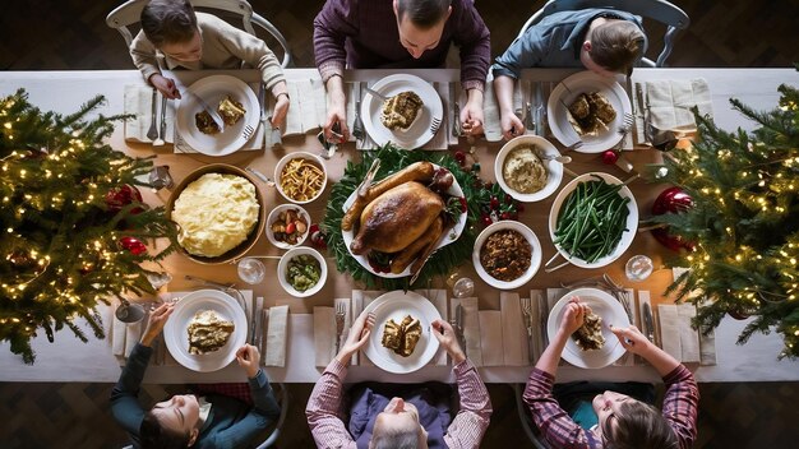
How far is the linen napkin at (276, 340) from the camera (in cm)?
189.7
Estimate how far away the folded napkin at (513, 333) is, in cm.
190.6
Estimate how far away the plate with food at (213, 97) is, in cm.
197.9
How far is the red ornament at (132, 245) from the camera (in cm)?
179.7
